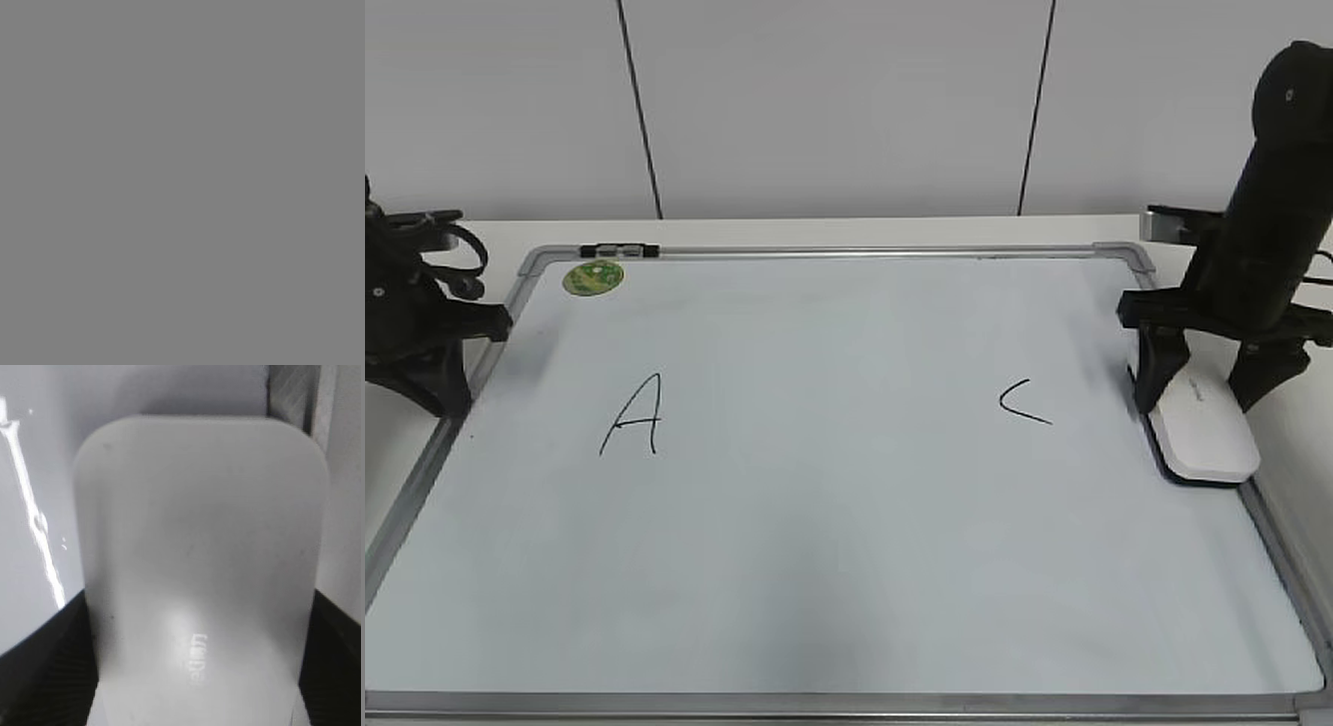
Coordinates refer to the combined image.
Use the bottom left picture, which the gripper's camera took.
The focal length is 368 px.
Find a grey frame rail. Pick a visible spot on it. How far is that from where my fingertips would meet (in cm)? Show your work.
Where the fingertips would meet: at (197, 609), depth ≈ 12.1 cm
Grey frame rail: at (293, 387), depth ≈ 10.6 cm
Ahead = object depth − fingertip depth = 10.6 − 12.1 = -1.5 cm
Right of the fingertips ≈ 2.8 cm
Down from the fingertips ≈ -6.6 cm
Distance = √(ahead² + right² + down²) = √((-1.5)² + 2.8² + (-6.6)²) = 7.3 cm
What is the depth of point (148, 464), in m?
0.091
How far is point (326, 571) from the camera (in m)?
0.141
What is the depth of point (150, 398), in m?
0.112
